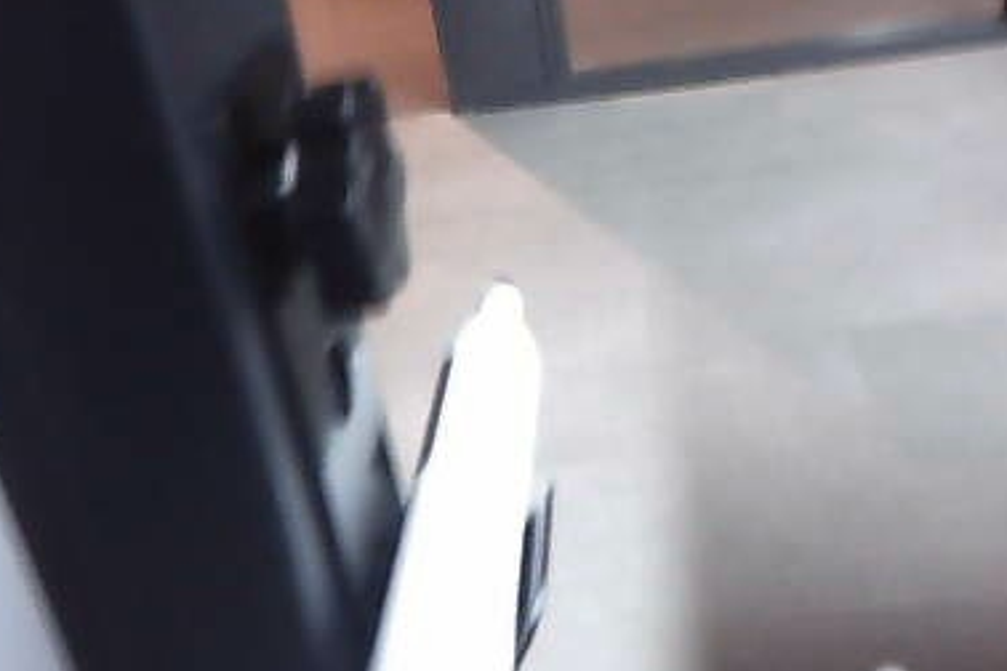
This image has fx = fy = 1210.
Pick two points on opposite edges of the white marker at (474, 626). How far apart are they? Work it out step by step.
Physical size ~ 1.8 cm
Edge pixels: (381, 612), (534, 635)
Size in the image = sqrt((534 - 381)**2 + (635 - 612)**2) = 155 px
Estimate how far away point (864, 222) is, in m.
2.072
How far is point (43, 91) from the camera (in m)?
0.101
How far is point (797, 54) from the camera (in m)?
2.675
